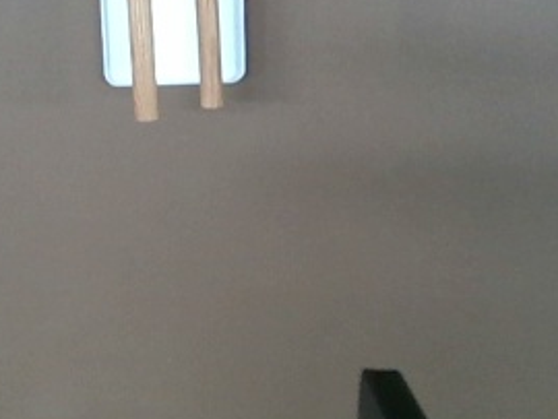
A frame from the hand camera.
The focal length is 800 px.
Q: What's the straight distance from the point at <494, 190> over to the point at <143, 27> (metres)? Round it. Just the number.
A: 0.33
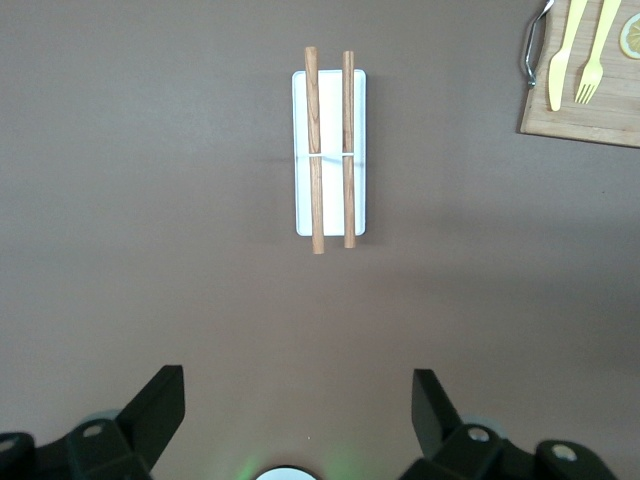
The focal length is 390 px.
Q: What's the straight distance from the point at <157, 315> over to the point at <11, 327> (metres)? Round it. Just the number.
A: 0.26
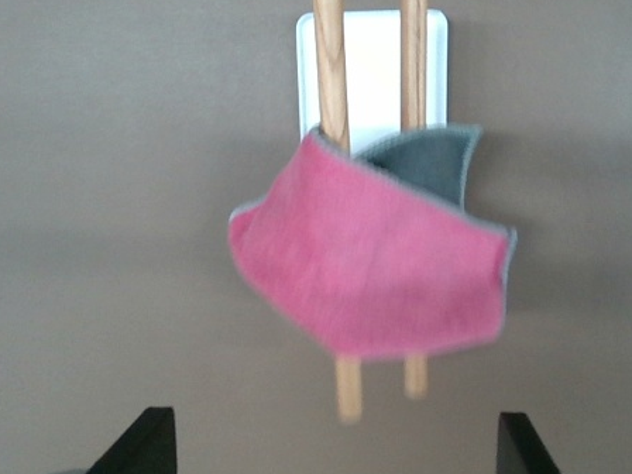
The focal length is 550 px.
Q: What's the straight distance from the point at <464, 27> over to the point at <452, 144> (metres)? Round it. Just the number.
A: 0.12
